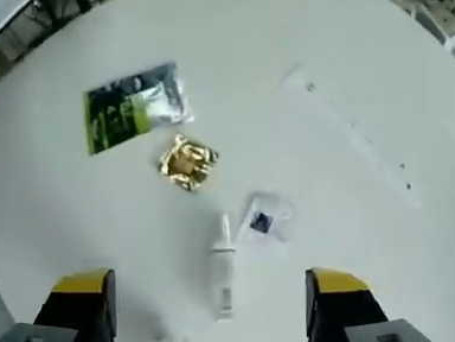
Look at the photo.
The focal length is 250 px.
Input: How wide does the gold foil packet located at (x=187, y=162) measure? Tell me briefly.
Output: Best guess: 6.1 centimeters.
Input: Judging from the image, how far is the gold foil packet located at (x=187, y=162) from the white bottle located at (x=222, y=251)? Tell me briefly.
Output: Roughly 11.9 centimeters.
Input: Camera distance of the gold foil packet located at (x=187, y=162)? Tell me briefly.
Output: The camera is 32.1 centimeters from the gold foil packet located at (x=187, y=162).
